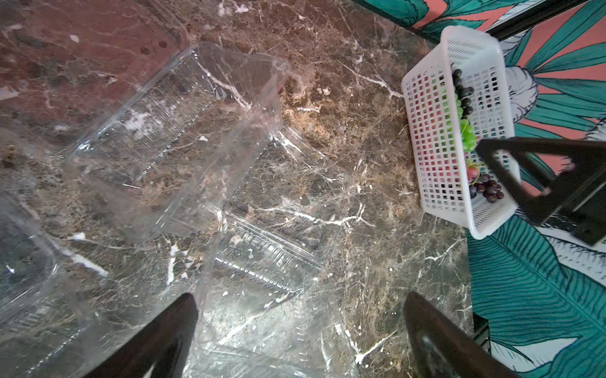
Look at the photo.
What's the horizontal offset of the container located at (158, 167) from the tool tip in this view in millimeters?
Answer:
Left 148 millimetres
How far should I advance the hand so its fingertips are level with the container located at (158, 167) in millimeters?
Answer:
Approximately 148 millimetres
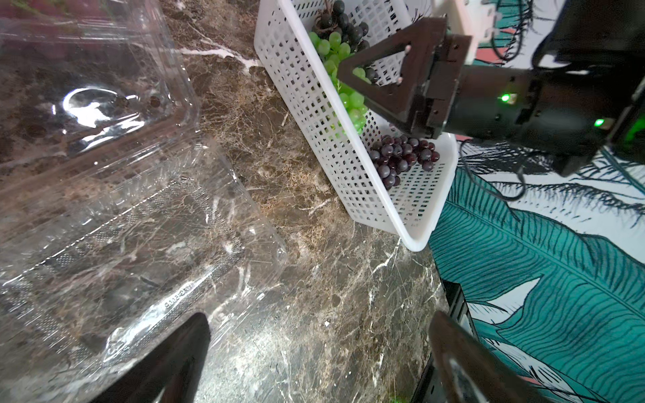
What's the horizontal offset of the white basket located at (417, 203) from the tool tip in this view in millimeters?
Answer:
Right 152 millimetres
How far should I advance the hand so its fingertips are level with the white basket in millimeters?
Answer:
Approximately 236 millimetres
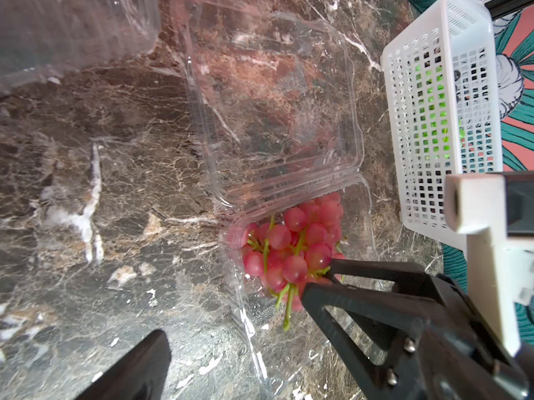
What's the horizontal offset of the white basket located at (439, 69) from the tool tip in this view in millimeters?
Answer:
Right 191 millimetres
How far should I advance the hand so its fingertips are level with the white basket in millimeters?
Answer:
Approximately 298 millimetres
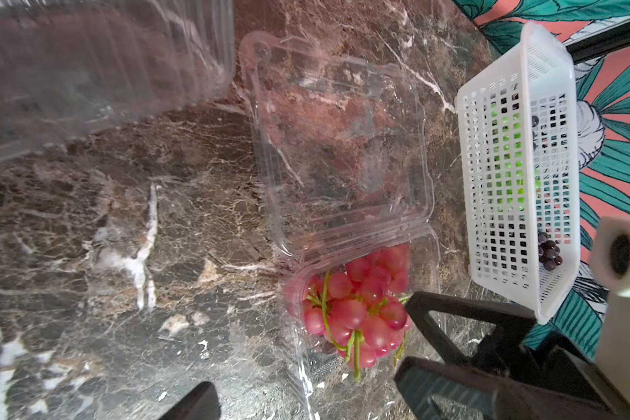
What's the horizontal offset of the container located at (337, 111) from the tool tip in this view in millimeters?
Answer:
Left 16 millimetres
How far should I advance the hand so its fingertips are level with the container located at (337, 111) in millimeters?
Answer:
Approximately 226 millimetres
